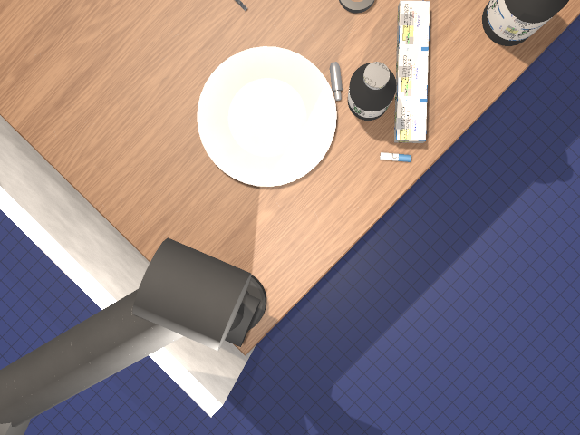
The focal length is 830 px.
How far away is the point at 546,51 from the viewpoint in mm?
1989

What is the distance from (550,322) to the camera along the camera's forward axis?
1998 millimetres

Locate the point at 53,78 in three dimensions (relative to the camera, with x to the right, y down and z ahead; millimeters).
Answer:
(-348, -204, 1221)

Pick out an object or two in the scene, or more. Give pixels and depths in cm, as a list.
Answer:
- plug [335, 80]: 118.5 cm
- battery [395, 157]: 118.7 cm
- plate [266, 116]: 120.2 cm
- bottle [371, 91]: 100.3 cm

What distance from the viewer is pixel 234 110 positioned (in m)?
1.204

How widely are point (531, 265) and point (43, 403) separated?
151.1 cm

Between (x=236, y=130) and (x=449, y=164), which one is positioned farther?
(x=449, y=164)

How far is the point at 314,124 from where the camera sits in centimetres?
119.4

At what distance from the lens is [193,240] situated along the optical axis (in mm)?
1214

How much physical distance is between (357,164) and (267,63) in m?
0.193

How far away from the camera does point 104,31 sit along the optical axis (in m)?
1.216

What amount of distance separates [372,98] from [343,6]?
0.743ft

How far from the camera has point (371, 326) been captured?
2.020m

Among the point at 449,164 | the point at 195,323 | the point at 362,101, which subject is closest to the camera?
the point at 195,323

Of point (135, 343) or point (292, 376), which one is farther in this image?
point (292, 376)

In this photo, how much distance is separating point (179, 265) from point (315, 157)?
1.909 ft

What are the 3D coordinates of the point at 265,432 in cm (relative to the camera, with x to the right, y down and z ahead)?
(-6.1, 52.7, 203.7)

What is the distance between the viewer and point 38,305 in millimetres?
2062
